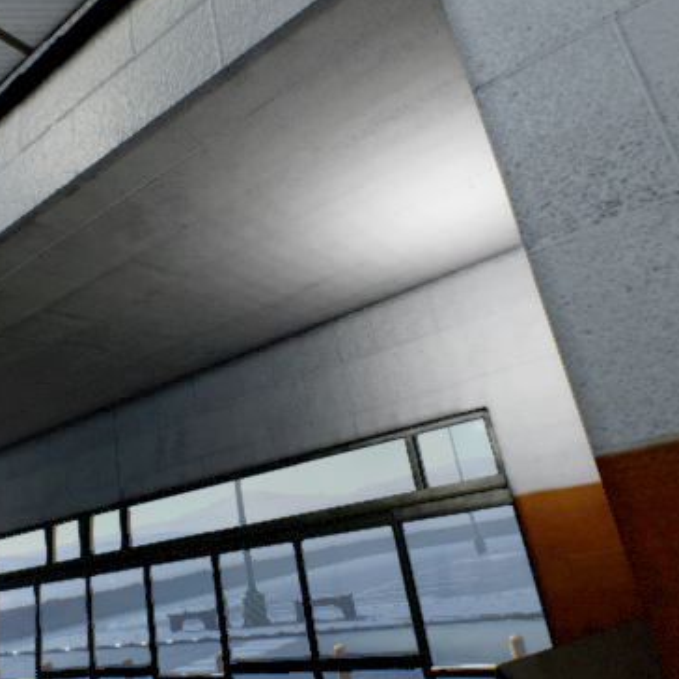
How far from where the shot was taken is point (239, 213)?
3432mm

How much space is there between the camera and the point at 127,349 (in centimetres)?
514

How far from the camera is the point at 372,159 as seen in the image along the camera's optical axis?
3217 millimetres

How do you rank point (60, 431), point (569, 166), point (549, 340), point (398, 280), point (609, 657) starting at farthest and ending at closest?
1. point (60, 431)
2. point (398, 280)
3. point (549, 340)
4. point (609, 657)
5. point (569, 166)

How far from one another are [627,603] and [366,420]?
2.18 m

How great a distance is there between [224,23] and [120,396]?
489 cm

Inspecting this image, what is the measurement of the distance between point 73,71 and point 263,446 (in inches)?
144

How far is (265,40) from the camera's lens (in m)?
2.30

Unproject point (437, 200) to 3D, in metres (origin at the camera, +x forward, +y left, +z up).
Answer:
(3.79, -0.58, 0.86)

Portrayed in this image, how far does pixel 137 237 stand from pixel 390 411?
8.45ft

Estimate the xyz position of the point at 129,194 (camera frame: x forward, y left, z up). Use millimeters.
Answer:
(3025, 1111, 761)

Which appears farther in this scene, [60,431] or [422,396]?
[60,431]

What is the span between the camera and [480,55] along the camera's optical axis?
1.53 meters

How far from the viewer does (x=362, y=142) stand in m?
3.06

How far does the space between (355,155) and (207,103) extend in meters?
0.89

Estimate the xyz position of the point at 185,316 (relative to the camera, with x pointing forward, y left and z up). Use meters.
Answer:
(4.69, 1.26, 0.19)

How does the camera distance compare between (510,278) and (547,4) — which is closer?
(547,4)

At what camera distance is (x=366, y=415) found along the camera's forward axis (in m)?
5.15

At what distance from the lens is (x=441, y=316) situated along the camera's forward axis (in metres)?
4.97

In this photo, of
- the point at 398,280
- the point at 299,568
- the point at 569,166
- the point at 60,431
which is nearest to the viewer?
the point at 569,166

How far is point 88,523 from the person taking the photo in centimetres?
683

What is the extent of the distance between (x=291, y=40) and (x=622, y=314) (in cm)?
172
